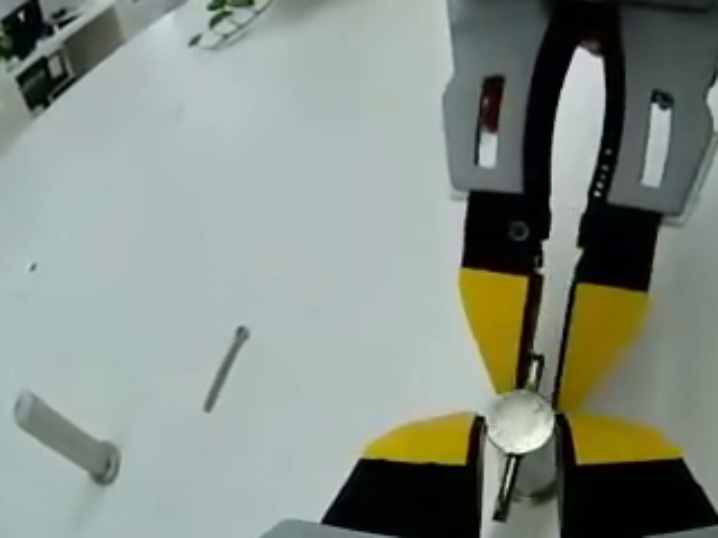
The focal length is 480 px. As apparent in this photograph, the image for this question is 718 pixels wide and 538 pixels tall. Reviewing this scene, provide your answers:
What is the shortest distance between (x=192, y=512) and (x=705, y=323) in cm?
25.8

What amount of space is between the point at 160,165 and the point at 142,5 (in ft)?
9.76

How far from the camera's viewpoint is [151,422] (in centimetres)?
24.1

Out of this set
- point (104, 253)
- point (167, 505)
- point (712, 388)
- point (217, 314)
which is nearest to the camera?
point (712, 388)

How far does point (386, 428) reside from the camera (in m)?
0.20

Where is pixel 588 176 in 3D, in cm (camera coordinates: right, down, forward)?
(13.6, -5.5, 25.6)

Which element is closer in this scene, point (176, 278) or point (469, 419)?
point (469, 419)

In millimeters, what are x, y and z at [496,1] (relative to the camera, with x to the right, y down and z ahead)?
(34, -74, 113)

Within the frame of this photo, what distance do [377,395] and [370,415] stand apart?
1.0cm

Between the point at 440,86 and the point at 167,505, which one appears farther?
the point at 440,86

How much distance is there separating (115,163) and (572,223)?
475mm

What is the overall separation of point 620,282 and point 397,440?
0.07 m

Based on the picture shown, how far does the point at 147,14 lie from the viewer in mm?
2657

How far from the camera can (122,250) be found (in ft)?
1.18

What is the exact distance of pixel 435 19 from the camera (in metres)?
0.49

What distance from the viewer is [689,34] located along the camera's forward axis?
9.2 centimetres

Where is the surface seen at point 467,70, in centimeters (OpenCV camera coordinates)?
(2.9, -5.6, 12.5)

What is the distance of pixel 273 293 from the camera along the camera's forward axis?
0.28m

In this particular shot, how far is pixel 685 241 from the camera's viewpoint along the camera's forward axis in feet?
0.67

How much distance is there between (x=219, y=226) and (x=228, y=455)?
17.1cm

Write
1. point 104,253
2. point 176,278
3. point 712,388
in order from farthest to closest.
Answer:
point 104,253
point 176,278
point 712,388

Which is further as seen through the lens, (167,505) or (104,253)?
(104,253)

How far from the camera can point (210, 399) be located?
0.786ft
